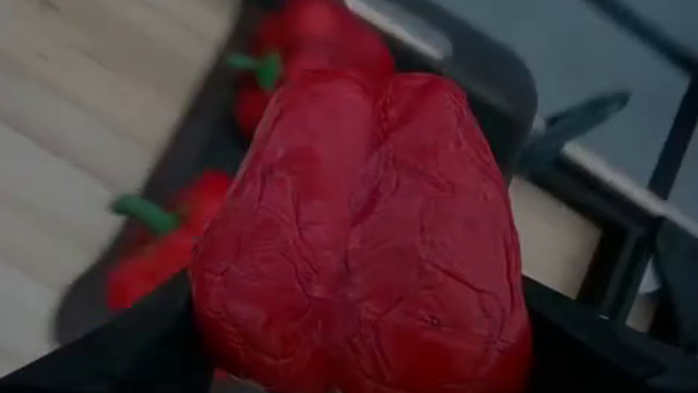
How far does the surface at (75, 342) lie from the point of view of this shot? About 6.4 centimetres.
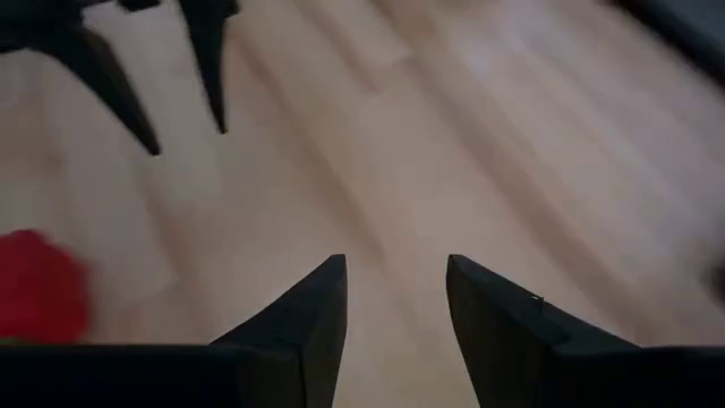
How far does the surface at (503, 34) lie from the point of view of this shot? About 38.3 centimetres.
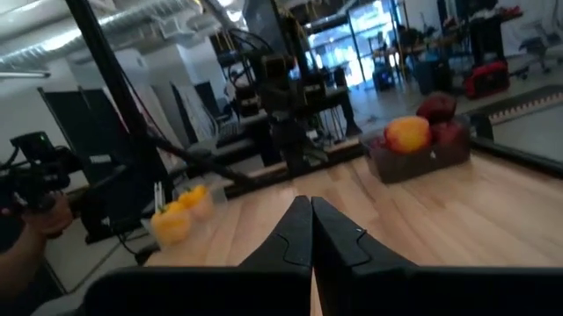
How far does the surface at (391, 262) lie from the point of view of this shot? About 6.1 centimetres.
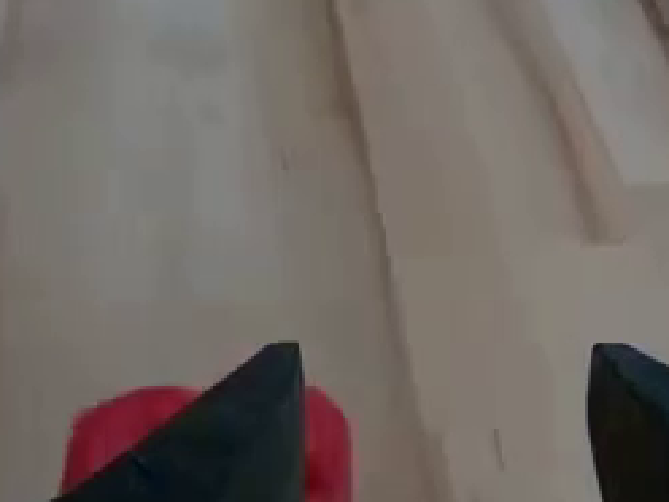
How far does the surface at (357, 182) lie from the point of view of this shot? About 31.6 centimetres.
